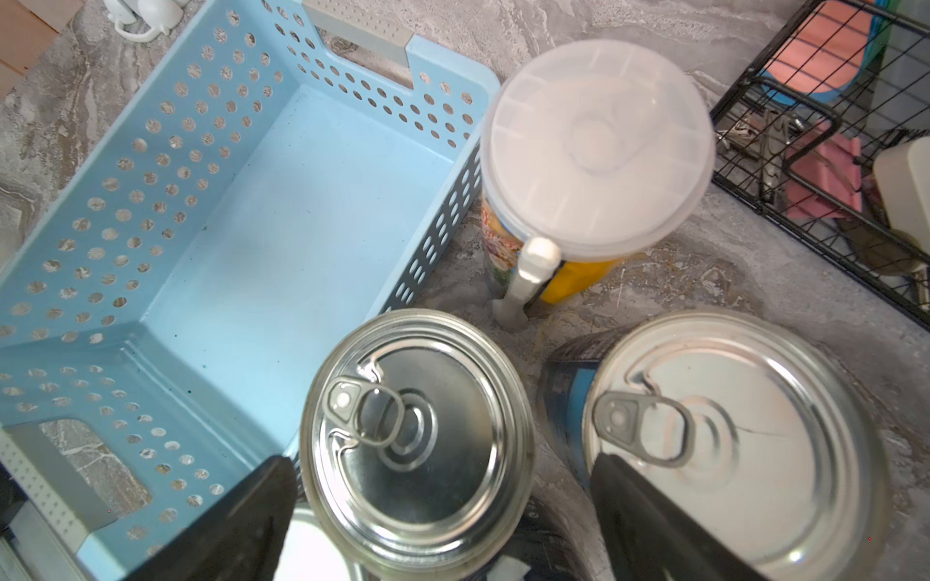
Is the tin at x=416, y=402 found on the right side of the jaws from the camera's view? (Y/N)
N
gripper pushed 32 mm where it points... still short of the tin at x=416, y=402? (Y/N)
N
